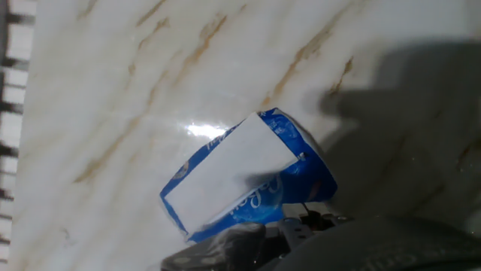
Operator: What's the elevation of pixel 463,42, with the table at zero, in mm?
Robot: It's 0 mm up.
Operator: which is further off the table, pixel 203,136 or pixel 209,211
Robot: Pixel 209,211 is higher.
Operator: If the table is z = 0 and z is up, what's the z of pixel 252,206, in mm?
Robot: Its height is 38 mm.
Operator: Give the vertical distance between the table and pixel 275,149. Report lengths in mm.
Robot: Its height is 44 mm.
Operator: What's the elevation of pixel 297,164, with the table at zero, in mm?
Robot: Its height is 44 mm.
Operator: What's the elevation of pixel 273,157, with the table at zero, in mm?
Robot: It's 45 mm up.
